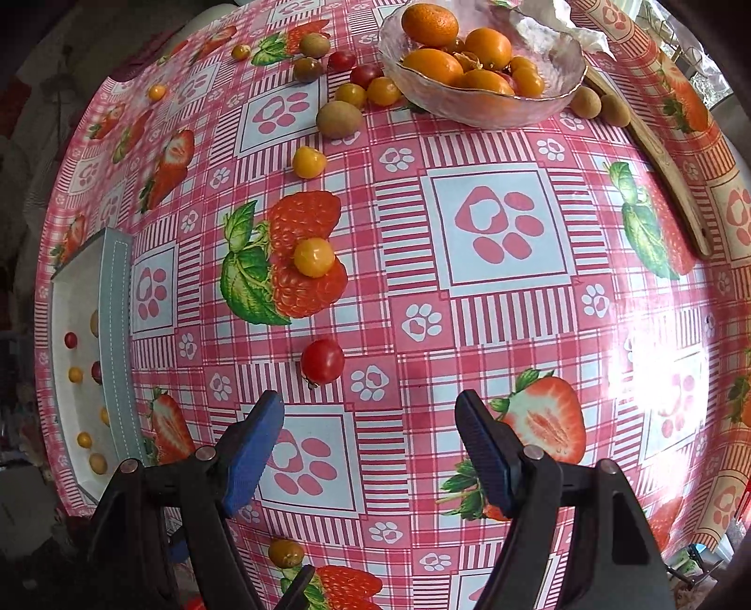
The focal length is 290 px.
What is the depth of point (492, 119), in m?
0.114
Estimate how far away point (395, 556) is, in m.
0.136
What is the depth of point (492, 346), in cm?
13.4
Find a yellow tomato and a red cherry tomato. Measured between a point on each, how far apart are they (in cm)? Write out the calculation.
Yellow tomato: pixel (314, 253), depth ~ 14.0 cm
Red cherry tomato: pixel (322, 363), depth ~ 13.4 cm
Gap in the image plane ~ 5.4 cm
Depth gap = 14.0 - 13.4 = 0.6 cm
Total distance = sqrt(gap in the image plane**2 + depth gap**2) = sqrt(5.4**2 + 0.6**2) = 5.4 cm
